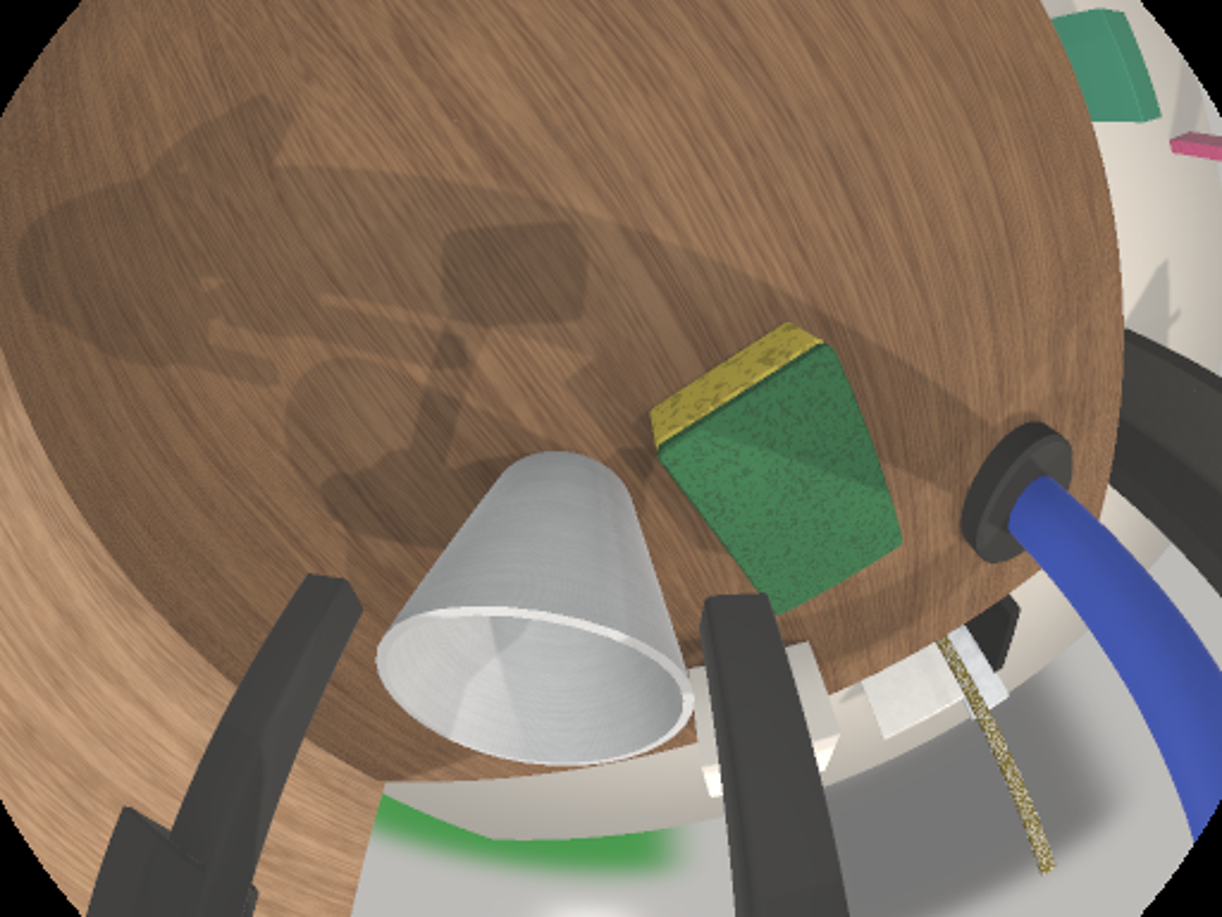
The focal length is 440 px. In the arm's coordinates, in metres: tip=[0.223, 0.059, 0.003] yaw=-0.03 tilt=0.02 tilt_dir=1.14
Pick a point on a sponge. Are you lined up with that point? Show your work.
Sponge: pixel (781, 466)
Where the gripper would land: (525, 561)
Error right in the image ≈ 0.076 m
Error up in the image ≈ 0.002 m
Image right, in the arm's axes = (cos(yaw), sin(yaw)) = (cos(-0.03), sin(-0.03)) = (1.000, -0.030)
Image up, in the arm's axes = (-sin(yaw), cos(yaw)) = (0.030, 1.000)
Move = error right × image right + error up × image up = 0.076 × (1.000, -0.030) + 0.002 × (0.030, 1.000) = (0.076, 0.000) m
New position = tip + move = (0.223, 0.059) + (0.076, 0.000) = (0.299, 0.059) m
Length of the move = √(0.076² + 0.000²) = 0.076 m
Lined up (within 0.02 m)? 0.076 ≥ 0.02, so no
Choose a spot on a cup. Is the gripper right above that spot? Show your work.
Cup: pixel (531, 665)
Where the gripper would land: (525, 561)
Error right in the image ≈ -0.013 m
Error up in the image ≈ -0.078 m
Image right, in the arm's axes = (cos(yaw), sin(yaw)) = (cos(-0.03), sin(-0.03)) = (1.000, -0.030)
Image up, in the arm's axes = (-sin(yaw), cos(yaw)) = (0.030, 1.000)
Move = error right × image right + error up × image up = -0.013 × (1.000, -0.030) + (-0.078) × (0.030, 1.000) = (-0.015, -0.078) m
New position = tip + move = (0.223, 0.059) + (-0.015, -0.078) = (0.208, -0.019) m
Length of the move = √((-0.015)² + (-0.078)²) = 0.079 m
Lined up (within 0.02 m)? 0.079 ≥ 0.02, so no
